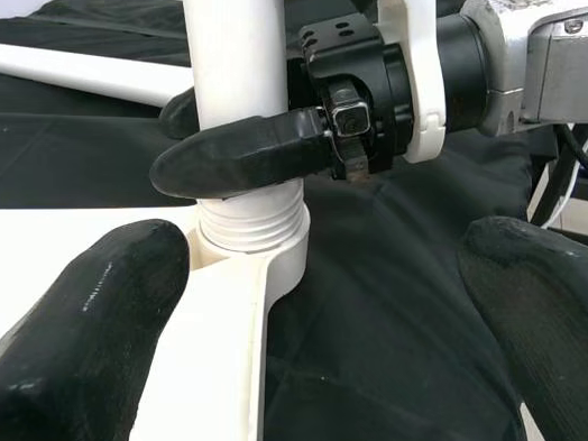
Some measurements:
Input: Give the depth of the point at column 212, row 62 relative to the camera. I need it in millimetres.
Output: 169
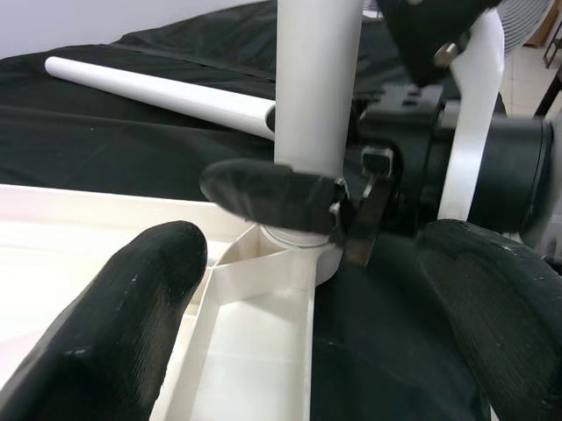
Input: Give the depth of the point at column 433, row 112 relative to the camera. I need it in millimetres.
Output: 124
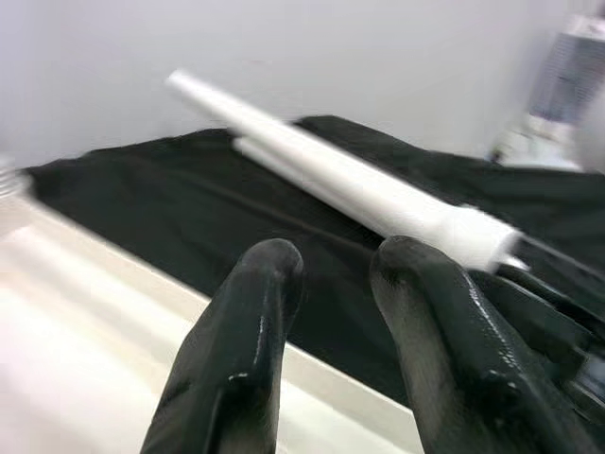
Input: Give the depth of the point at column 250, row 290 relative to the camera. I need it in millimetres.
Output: 69
